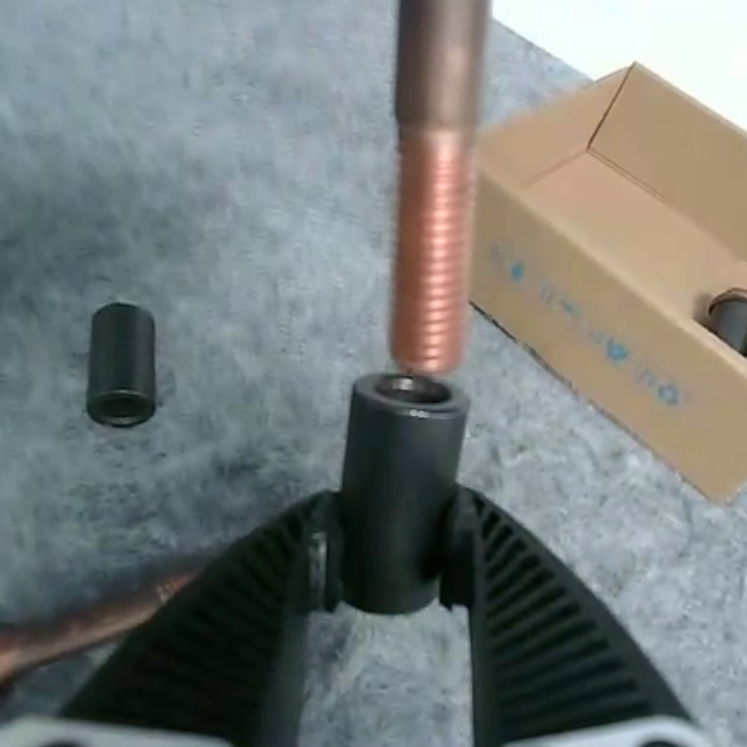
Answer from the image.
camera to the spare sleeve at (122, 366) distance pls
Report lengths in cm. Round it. It's roughly 21 centimeters from the lens.
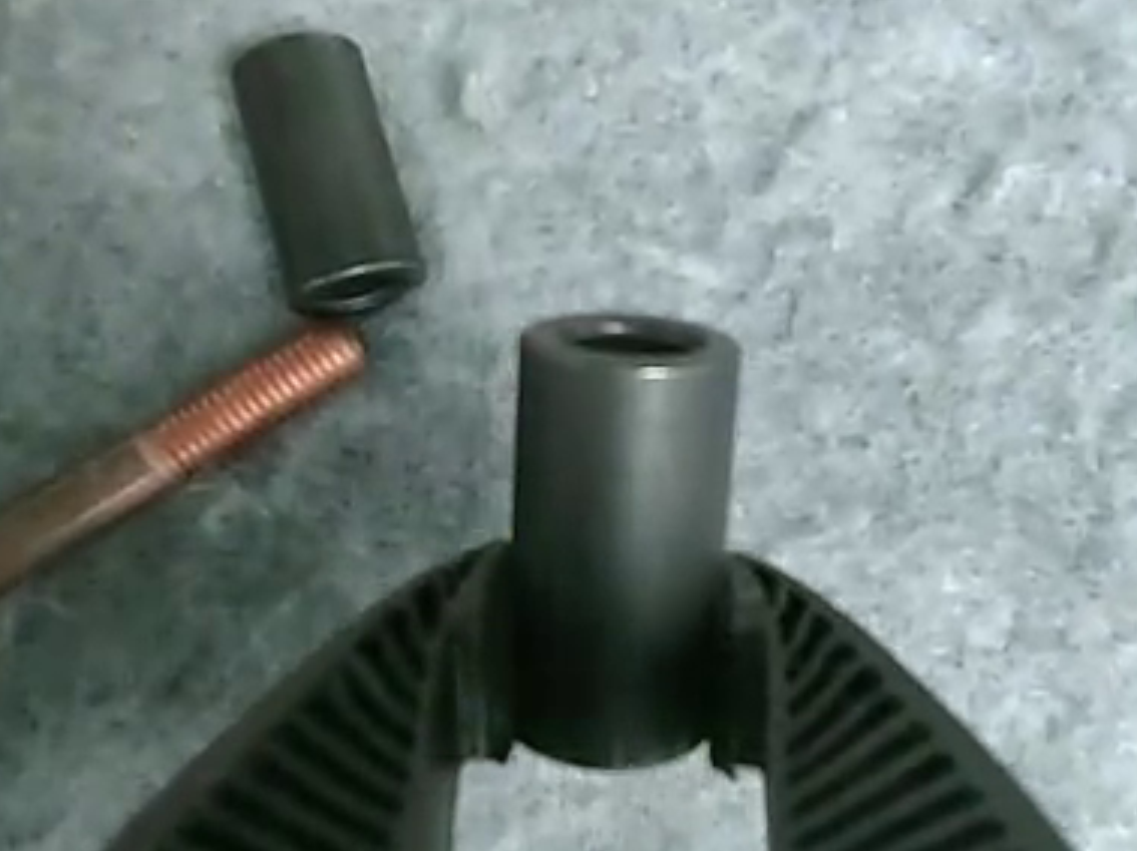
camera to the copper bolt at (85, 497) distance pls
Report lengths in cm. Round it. It's roughly 17 centimeters from the lens.
